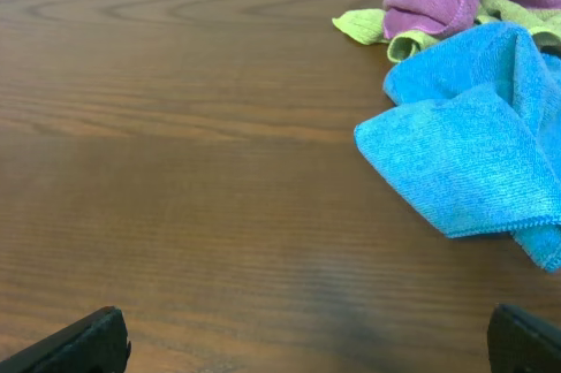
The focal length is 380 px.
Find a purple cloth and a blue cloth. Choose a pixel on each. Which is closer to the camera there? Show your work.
Purple cloth: at (434, 13), depth ≈ 32.4 cm
Blue cloth: at (480, 149), depth ≈ 23.4 cm
Comparison: 23.4 < 32.4
Closer to the camera: blue cloth
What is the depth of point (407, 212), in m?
0.266
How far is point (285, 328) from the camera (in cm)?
21.8
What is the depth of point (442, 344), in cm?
20.8
